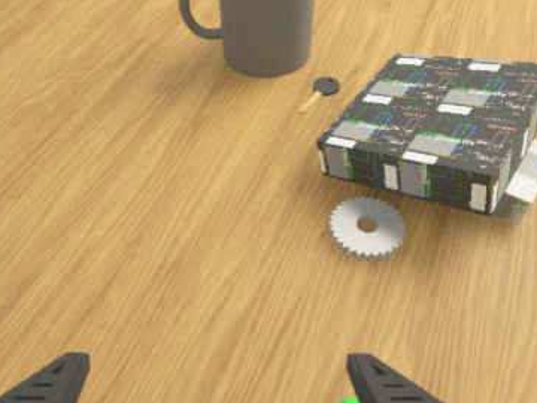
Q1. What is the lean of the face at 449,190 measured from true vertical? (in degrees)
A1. 0

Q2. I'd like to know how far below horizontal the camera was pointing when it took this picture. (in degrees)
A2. 50

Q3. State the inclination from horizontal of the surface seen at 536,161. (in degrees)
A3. 0

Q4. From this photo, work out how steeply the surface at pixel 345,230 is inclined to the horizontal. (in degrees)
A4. 1

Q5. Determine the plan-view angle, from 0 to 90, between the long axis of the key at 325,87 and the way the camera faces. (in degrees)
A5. 44

